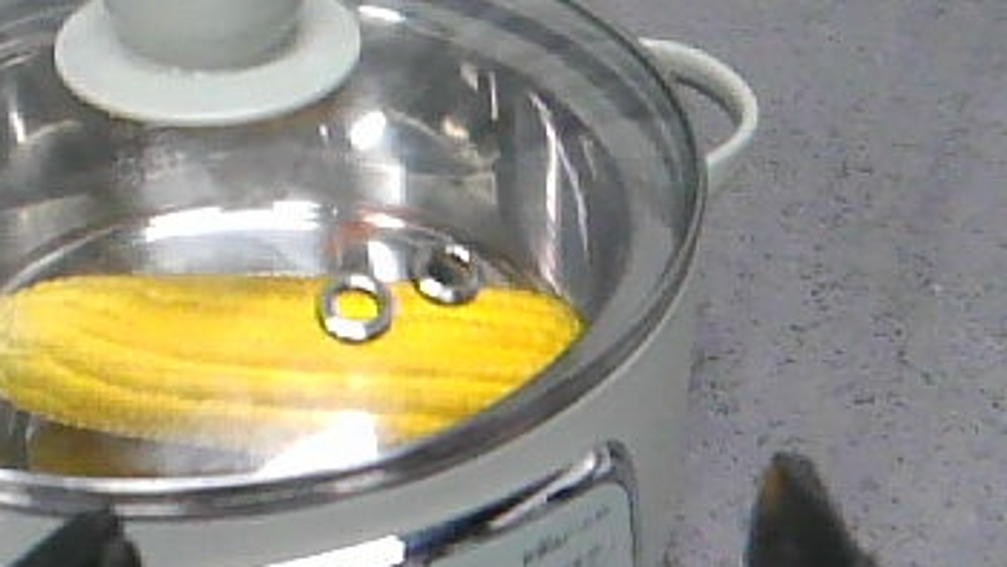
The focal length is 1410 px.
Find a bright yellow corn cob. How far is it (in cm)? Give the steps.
Position in the image: (174, 358)
Edges: (244, 277), (244, 444)
Size in the image = 444 - 277 = 167 px
True size ≈ 4.5 cm
Depth = focal length · true size / size in the image = 1410 · 4.5 / 167 = 38.0 cm
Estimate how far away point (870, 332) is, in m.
0.512
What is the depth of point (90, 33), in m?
0.328
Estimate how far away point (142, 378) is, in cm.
36.1
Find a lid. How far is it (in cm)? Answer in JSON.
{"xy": [110, 323], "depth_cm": 36.6}
